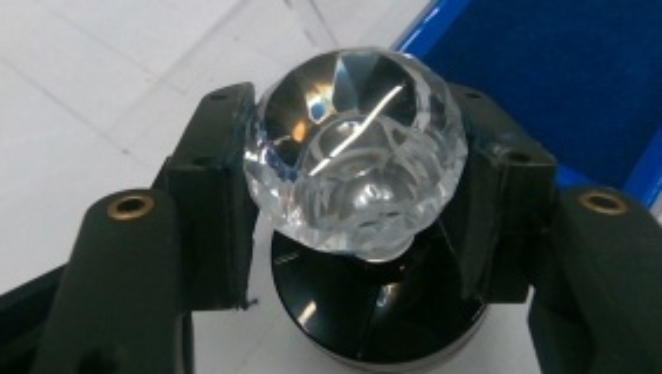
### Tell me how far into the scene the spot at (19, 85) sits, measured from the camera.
20.3cm

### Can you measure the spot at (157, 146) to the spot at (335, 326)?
10.8cm

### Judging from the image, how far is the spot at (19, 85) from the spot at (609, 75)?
21.6cm

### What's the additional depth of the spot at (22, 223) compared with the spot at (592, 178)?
4.0cm

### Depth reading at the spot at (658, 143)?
13.5cm

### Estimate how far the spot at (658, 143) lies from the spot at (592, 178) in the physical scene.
2.0cm

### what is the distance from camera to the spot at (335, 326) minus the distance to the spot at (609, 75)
-4.5cm

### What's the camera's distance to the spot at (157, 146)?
17.8cm

